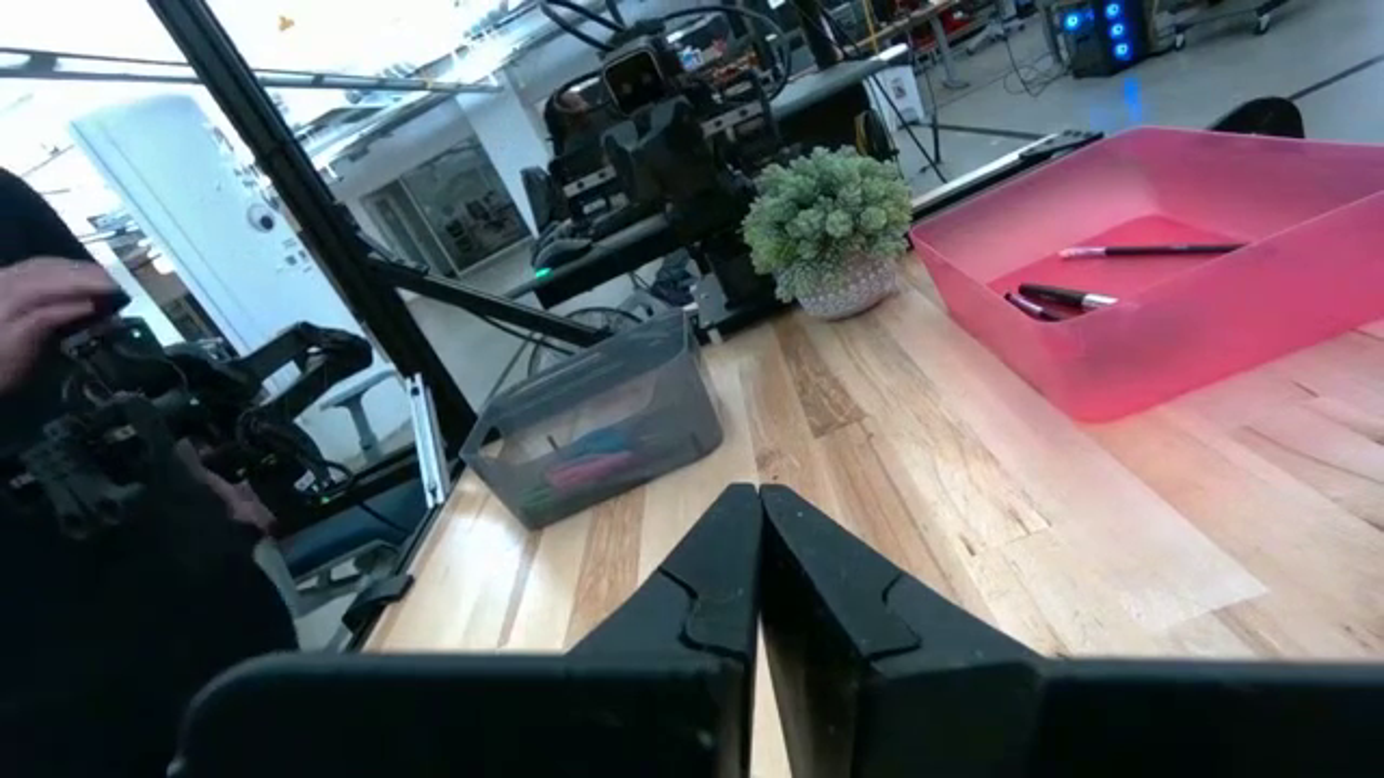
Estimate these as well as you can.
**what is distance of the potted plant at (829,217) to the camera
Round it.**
about 57 cm

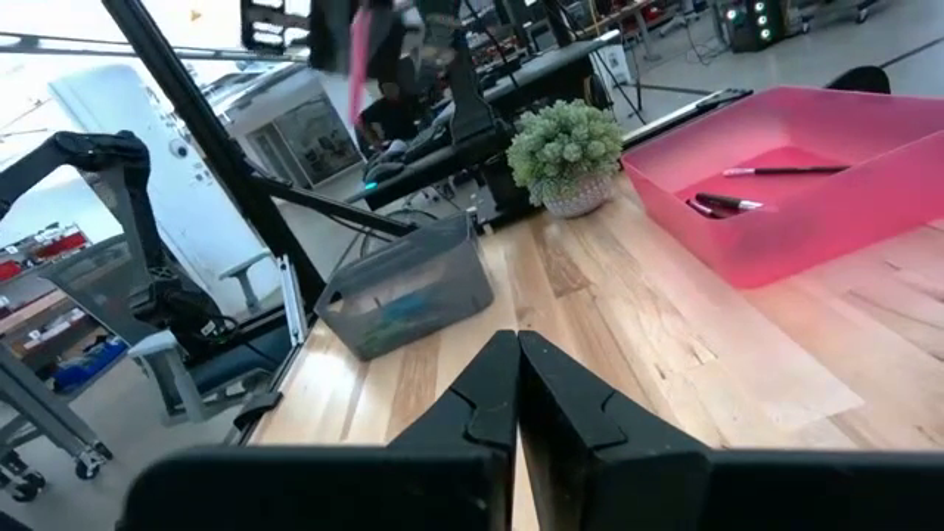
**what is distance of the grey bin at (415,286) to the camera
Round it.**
about 53 cm

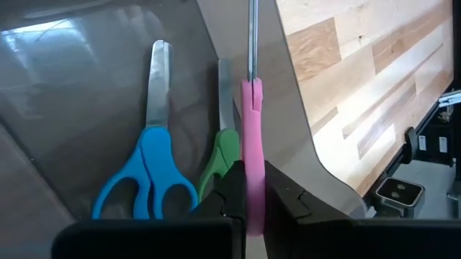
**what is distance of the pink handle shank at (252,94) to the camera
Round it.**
about 10 cm

